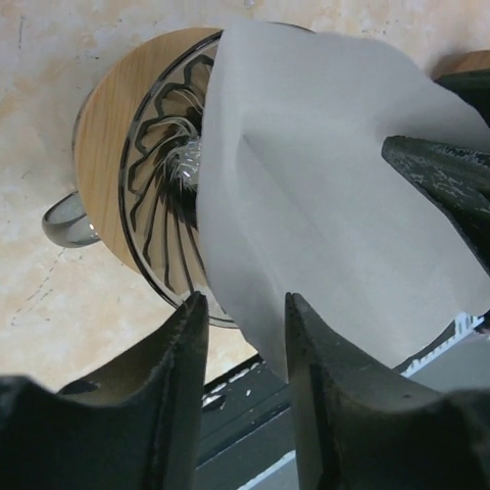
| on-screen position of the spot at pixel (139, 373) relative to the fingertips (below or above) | Below. |
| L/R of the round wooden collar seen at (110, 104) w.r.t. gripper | Left. |
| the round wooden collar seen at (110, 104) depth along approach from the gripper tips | 7.7 centimetres. |
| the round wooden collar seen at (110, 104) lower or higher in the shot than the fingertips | Higher. |
